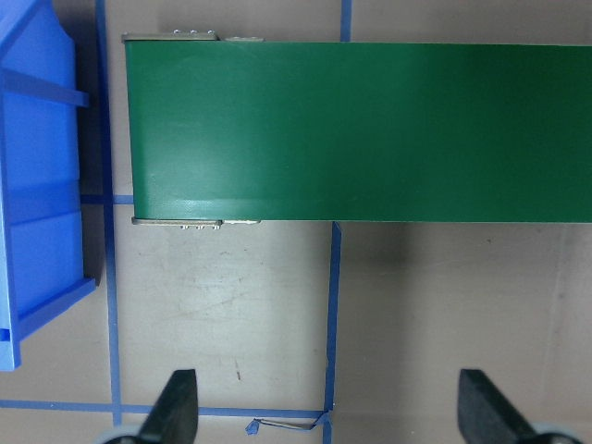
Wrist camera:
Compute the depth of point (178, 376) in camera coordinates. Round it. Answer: 0.14 m
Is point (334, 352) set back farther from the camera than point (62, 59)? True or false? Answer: true
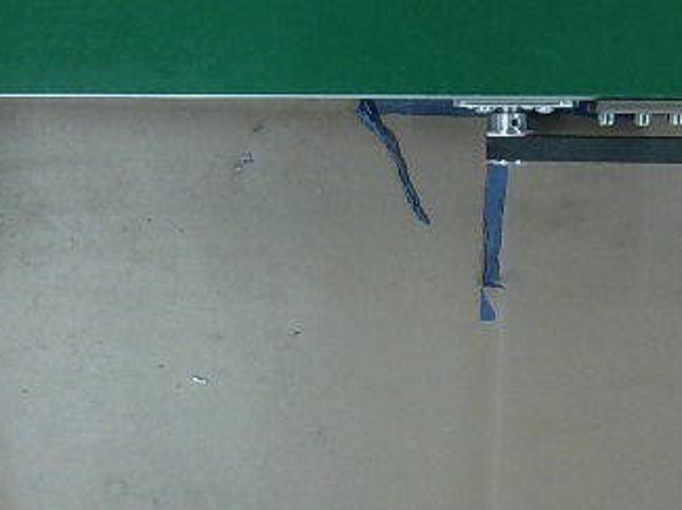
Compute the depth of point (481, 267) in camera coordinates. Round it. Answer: 0.46 m
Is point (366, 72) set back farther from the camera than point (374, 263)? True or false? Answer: false
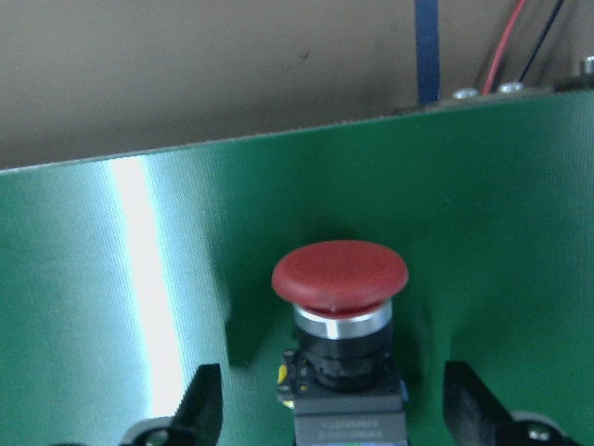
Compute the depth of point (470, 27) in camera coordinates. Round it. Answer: 0.19 m
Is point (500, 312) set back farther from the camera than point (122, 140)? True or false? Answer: false
